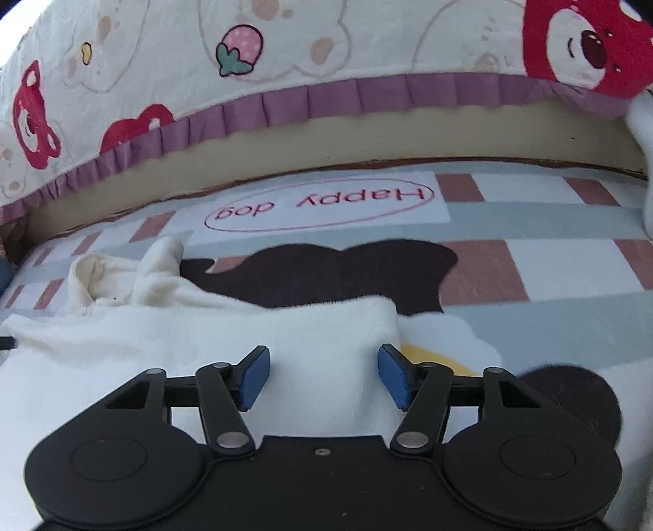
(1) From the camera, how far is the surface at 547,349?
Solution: 16.0 centimeters
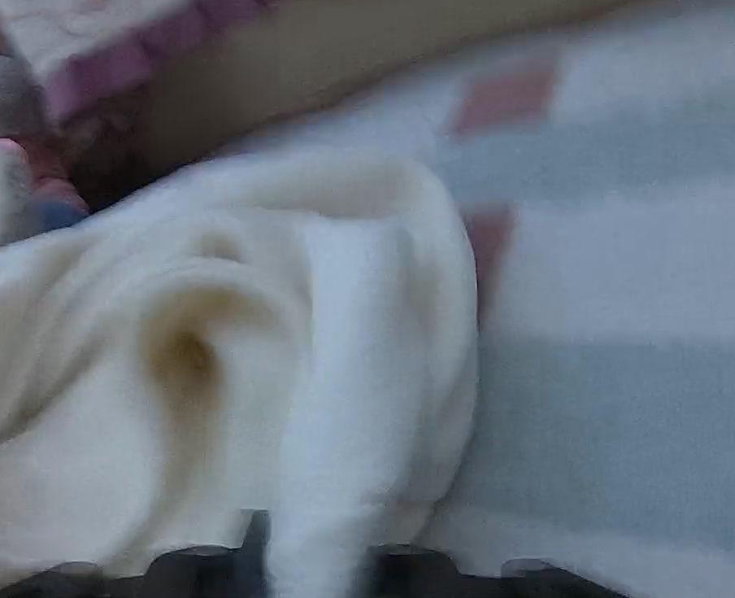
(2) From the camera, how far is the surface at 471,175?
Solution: 31.0 centimeters
